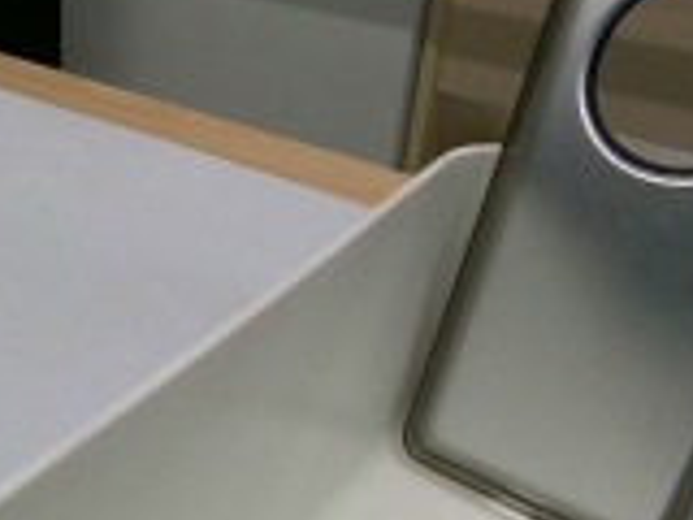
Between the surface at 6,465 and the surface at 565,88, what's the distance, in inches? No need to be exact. 8 in.
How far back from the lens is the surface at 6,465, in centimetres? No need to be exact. 28 cm.
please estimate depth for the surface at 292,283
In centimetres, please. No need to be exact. 22 cm.
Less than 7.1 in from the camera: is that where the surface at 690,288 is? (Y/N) N.
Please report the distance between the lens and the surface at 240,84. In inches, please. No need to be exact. 68 in.
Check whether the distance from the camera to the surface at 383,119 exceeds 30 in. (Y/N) Y.
